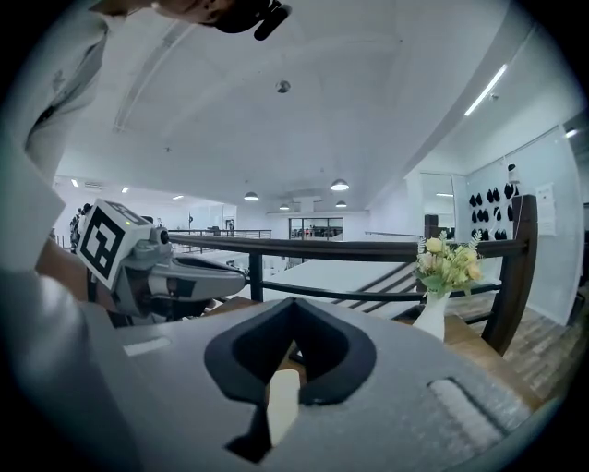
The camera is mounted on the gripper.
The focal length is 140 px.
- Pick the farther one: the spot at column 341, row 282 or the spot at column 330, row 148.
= spot at column 330, row 148
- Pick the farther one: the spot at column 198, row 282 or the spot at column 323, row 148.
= spot at column 323, row 148
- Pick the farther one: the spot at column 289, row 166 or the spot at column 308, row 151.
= spot at column 289, row 166
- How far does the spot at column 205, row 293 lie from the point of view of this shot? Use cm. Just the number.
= 13
